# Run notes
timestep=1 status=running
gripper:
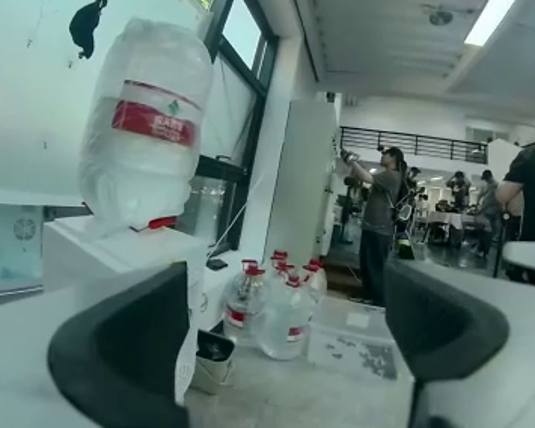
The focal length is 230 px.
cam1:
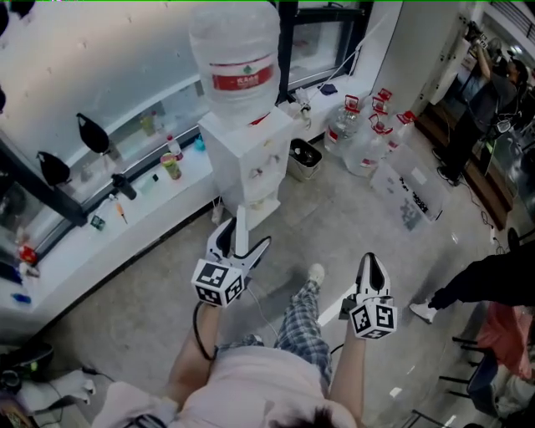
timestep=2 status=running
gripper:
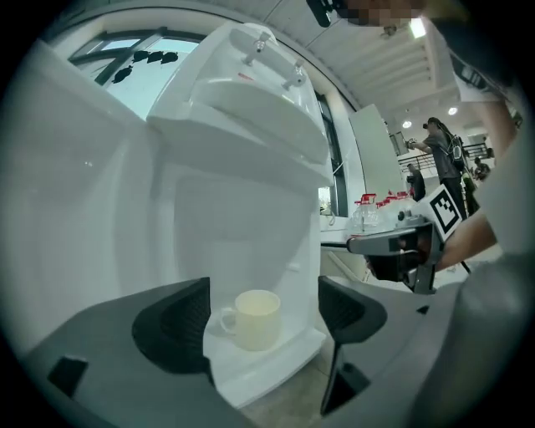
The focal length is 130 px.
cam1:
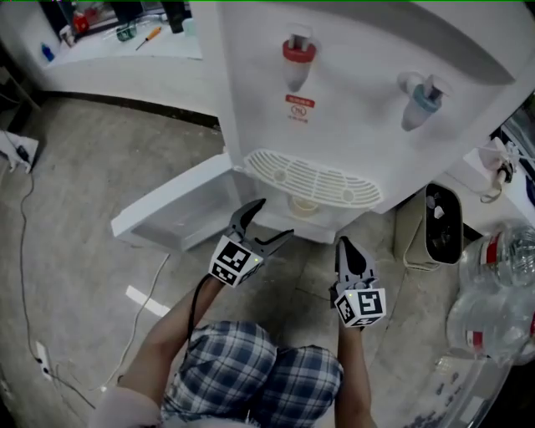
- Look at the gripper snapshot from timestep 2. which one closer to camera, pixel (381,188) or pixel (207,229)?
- Pixel (207,229).
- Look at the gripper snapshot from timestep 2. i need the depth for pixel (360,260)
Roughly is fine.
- Approximately 383 millimetres.
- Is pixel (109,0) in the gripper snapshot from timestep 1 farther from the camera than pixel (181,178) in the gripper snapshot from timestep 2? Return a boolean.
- True
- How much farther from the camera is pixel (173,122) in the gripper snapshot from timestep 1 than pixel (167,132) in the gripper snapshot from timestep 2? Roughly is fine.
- 359 millimetres.
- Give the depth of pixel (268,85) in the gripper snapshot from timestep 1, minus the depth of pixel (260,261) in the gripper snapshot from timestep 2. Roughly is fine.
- 1697 millimetres.
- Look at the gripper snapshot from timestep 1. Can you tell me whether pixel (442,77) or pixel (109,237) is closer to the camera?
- Pixel (109,237).
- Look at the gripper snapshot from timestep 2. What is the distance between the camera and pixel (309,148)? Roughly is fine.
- Approximately 154 millimetres.
